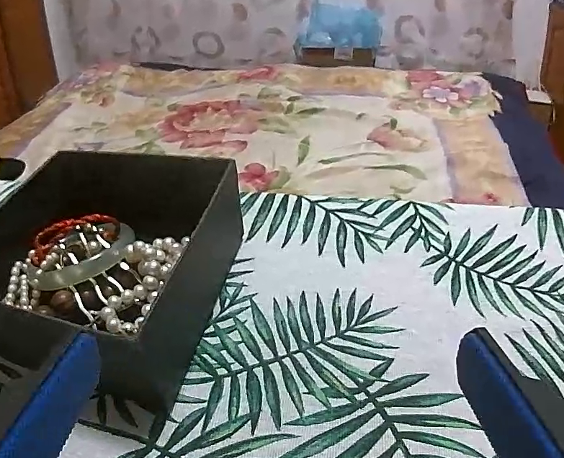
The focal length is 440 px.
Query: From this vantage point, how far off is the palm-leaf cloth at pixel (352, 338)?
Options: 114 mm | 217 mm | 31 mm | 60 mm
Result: 217 mm
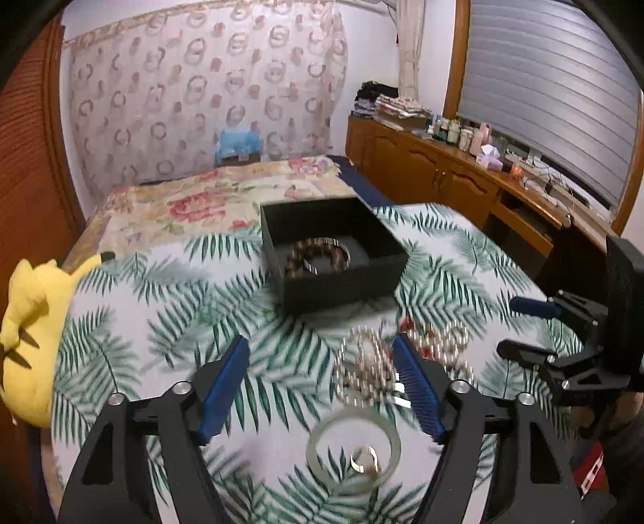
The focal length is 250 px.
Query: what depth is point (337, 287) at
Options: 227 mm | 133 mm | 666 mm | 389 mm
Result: 227 mm
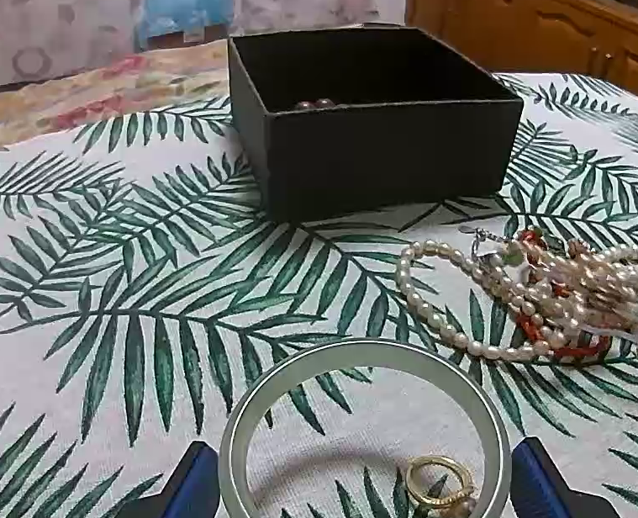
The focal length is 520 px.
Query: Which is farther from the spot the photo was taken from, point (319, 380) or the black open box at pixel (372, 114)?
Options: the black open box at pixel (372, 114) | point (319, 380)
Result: the black open box at pixel (372, 114)
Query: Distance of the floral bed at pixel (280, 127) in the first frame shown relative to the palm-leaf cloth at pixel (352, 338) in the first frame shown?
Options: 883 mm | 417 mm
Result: 883 mm
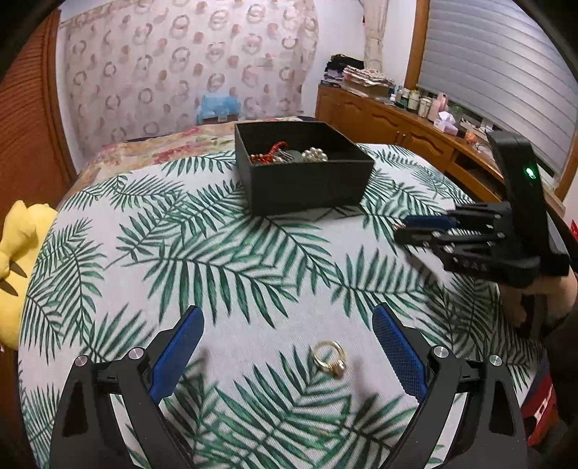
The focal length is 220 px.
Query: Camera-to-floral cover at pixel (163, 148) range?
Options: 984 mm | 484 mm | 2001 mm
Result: 984 mm
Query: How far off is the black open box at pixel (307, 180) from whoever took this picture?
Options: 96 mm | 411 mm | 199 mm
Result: 199 mm
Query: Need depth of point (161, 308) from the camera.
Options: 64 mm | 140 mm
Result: 140 mm
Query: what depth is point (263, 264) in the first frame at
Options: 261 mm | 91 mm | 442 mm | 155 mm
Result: 261 mm
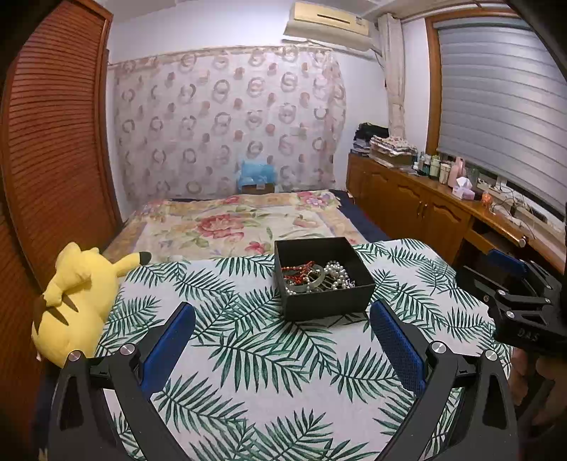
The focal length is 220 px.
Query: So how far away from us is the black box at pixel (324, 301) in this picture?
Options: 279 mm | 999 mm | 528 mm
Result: 279 mm
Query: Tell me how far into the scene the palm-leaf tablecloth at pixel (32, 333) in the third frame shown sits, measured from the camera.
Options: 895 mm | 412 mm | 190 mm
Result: 190 mm
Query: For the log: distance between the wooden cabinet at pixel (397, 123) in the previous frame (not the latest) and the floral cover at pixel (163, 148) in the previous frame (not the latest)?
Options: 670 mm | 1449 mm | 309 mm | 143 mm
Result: 1449 mm
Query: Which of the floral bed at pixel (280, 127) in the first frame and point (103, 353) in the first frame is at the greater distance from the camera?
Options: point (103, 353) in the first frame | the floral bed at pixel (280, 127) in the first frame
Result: the floral bed at pixel (280, 127) in the first frame
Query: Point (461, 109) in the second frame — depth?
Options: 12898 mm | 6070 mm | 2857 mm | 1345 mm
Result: 1345 mm
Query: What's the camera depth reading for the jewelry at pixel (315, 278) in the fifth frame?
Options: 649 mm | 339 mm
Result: 339 mm
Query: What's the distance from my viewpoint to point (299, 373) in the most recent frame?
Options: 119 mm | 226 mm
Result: 226 mm
